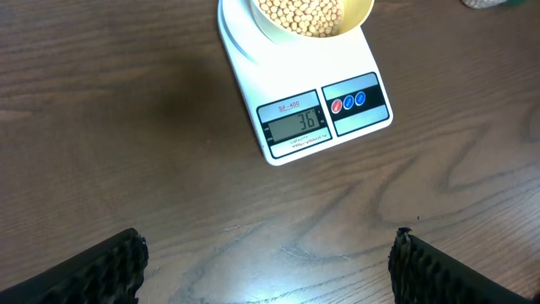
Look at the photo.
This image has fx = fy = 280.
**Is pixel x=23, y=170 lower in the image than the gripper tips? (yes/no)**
no

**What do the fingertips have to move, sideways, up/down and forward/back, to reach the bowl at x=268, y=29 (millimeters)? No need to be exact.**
3 mm to the left, 64 mm up, 191 mm forward

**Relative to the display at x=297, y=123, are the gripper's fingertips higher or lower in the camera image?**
lower

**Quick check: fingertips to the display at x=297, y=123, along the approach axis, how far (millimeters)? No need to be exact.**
193 mm

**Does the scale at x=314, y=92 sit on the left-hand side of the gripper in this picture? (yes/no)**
no

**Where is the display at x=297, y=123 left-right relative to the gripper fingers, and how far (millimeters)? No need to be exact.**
26 mm to the right

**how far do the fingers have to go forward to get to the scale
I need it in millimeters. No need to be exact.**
213 mm

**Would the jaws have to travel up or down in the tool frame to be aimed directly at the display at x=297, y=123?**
down

